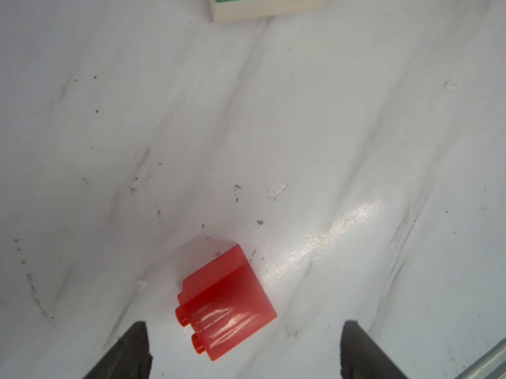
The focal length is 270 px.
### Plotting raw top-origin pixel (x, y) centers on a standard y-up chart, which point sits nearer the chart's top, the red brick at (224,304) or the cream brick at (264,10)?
The red brick

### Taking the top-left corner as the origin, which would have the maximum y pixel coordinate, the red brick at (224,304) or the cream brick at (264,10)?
The red brick

